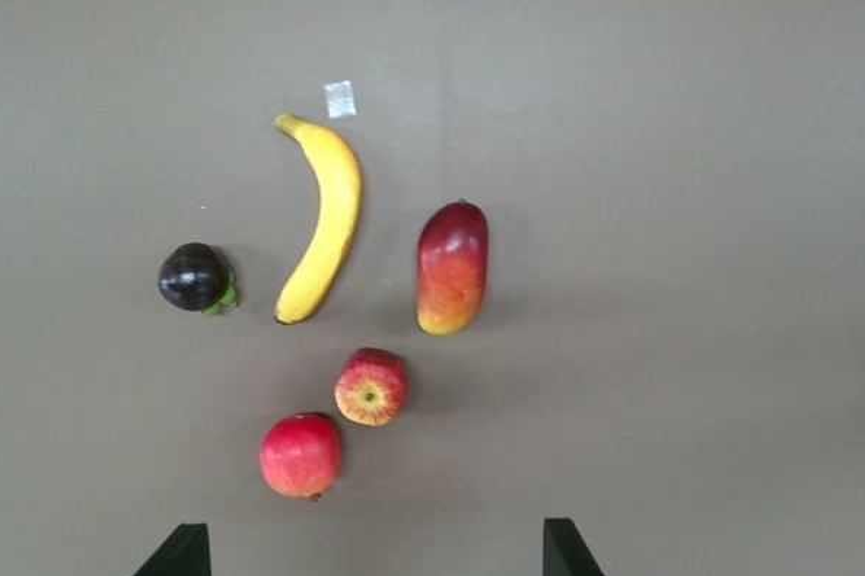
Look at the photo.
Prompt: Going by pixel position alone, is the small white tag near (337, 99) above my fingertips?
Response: yes

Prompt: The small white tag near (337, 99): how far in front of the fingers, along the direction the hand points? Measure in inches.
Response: 14

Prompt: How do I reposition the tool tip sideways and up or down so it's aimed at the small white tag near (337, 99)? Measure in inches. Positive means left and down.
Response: (2, -9)

